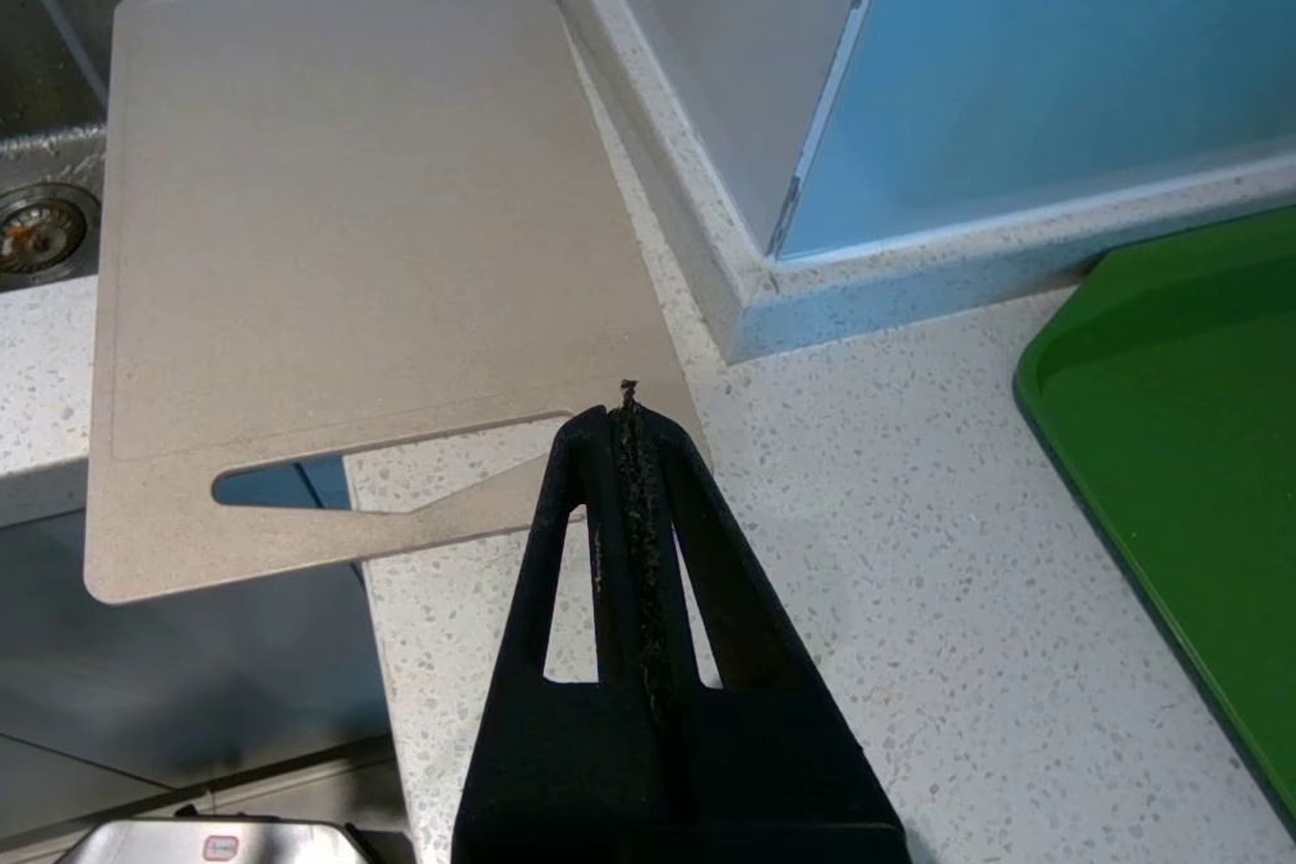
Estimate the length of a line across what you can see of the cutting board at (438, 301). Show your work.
True span ~ 24.8 cm
Opposite edges: (100, 301), (656, 301)
Span in pixels = 656 - 100 = 556 px
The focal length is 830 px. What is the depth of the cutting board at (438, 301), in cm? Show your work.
Distance from the camera = focal length * true span / span in pixels = 830 * 24.8 / 556 = 37.0 cm
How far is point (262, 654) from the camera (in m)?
0.619
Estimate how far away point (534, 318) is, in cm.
36.0
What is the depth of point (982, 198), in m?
0.320
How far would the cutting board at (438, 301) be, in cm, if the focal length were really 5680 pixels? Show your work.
Distance from the camera = focal length * true span / span in pixels = 5680 * 24.8 / 556 = 253.4 cm
